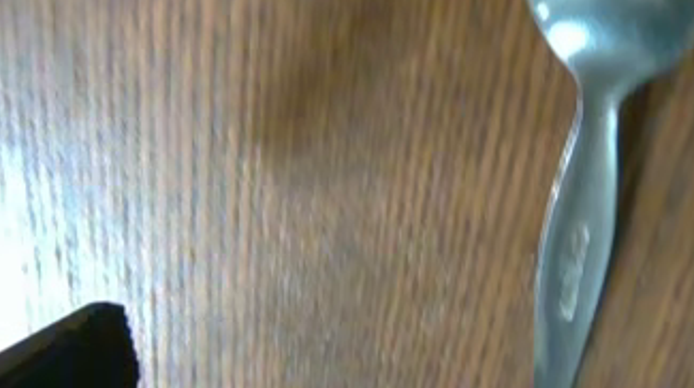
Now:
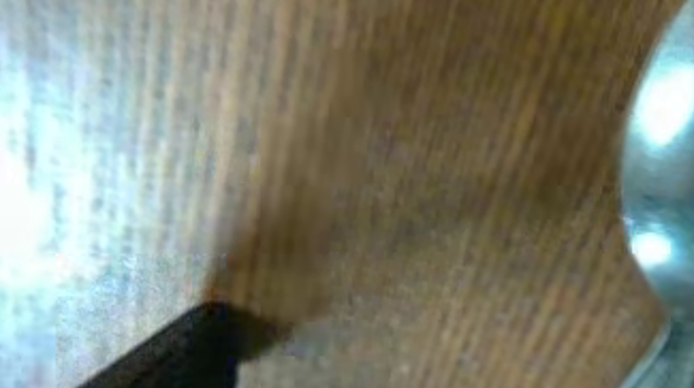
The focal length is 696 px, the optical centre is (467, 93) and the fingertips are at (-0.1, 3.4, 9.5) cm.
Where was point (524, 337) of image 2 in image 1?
[480, 164]
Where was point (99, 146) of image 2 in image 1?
[108, 5]
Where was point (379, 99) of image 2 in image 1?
out of view
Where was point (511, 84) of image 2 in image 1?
out of view
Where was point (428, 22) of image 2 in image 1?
out of view
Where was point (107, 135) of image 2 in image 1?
out of view
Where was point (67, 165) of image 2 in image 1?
[83, 27]
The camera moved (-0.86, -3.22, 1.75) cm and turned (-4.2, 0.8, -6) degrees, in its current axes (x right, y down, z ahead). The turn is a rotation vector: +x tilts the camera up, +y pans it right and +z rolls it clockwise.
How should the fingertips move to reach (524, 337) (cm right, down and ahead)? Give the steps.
Same point in image 1: (480, 164)
Lens distortion: small
Without the rotation = (480, 164) rotated by (4.2, -0.8, 6) degrees = (465, 113)
Disparity in y = 113 − 337 = -224 px
Pixels from centre = 113 − 93 = 20 px
Depth = (focal length × move down − pixels from centre × move ahead) ÷ disparity = (696 × (-3.22) − 20 × 1.75) ÷ (-224) = (-2241.12 − 35) ÷ (-224) = -2276.12 ÷ (-224) = 10.2 cm
Right of the camera = (x − centre x) × depth ÷ focal length = (524 − 467) × 10.2 ÷ 696 = 0.8 cm
Down from the camera = (y − centre y) × depth ÷ focal length = (337 − 93) × 10.2 ÷ 696 = 3.6 cm
From the fingertips = (right, down, depth) − fingertips = (0.8, 3.6, 10.2) − (-0.1, 3.4, 9.5) = (0.9, 0.2, 0.7) cm
Between the fingers? maybe
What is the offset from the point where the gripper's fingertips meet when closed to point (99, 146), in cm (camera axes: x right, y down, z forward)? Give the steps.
Same point in image 1: (108, 5)
Lens distortion: small
Without the rotation = (108, 5) rotated by (4.2, -0.8, 6) degrees = (105, -87)
Disparity in y = -87 − 146 = -233 px
Pixels from centre = -87 − 93 = -180 px
Depth = (focal length × move down − pixels from centre × move ahead) ÷ disparity = (696 × (-3.22) − (-180) × 1.75) ÷ (-233) = (-2241.12 − (-315)) ÷ (-233) = -1926.12 ÷ (-233) = 8.3 cm
Right of the camera = (x − centre x) × depth ÷ focal length = (99 − 467) × 8.3 ÷ 696 = -4.4 cm
Down from the camera = (y − centre y) × depth ÷ focal length = (146 − 93) × 8.3 ÷ 696 = 0.6 cm
From the fingertips = (right, down, depth) − fingertips = (-4.4, 0.6, 8.3) − (-0.1, 3.4, 9.5) = (-4.3, -2.8, -1.2) cm
Between the fingers? no
